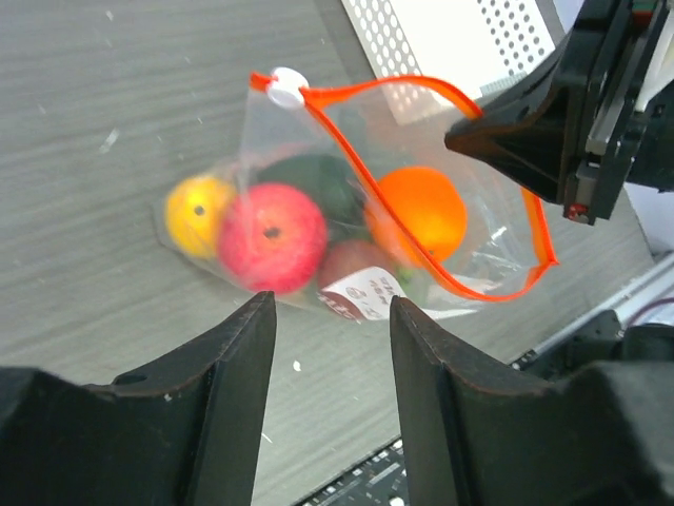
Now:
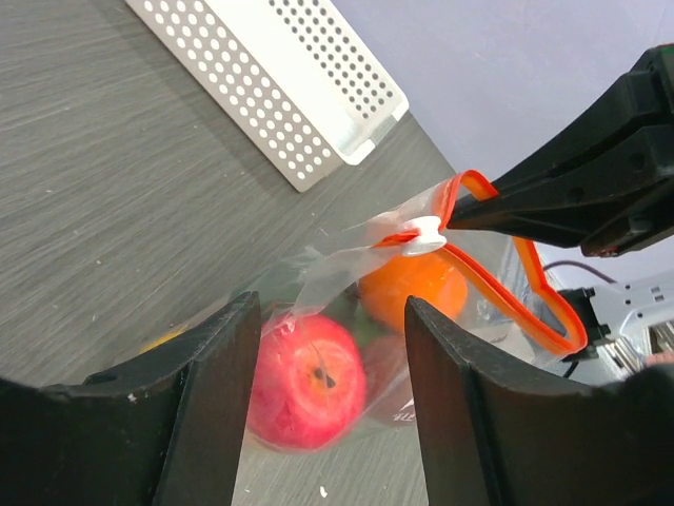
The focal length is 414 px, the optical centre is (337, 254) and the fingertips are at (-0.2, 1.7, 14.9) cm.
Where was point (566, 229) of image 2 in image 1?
[539, 172]
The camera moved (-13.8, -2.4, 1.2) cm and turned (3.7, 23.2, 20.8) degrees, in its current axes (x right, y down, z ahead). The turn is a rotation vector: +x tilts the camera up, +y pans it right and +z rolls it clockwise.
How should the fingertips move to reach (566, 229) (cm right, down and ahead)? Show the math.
Match in image 1: (539, 172)
Lens distortion: small
With the camera's turn undone = (539, 172) rotated by (-3.7, -23.2, -20.8) degrees = (327, 174)
Parallax in x = 327 - 566 = -239 px
Pixels from centre = 327 - 337 = -10 px
Depth = (focal length * move right - pixels from centre * move ahead) / parallax = (414 * (-13.8) - (-10) * 1.2) / (-239) = (-5713.2 - (-12)) / (-239) = -5701.2 / (-239) = 23.9 cm
Right of the camera = (x - centre x) * depth / focal length = (566 - 337) * 23.9 / 414 = 13.2 cm
Down from the camera = (y - centre y) * depth / focal length = (229 - 254) * 23.9 / 414 = -1.4 cm
Offset = (right, down, depth) - fingertips = (13.2, -1.4, 23.9) - (-0.2, 1.7, 14.9) = (13.4, -3.1, 9.0) cm
Between the fingers? no
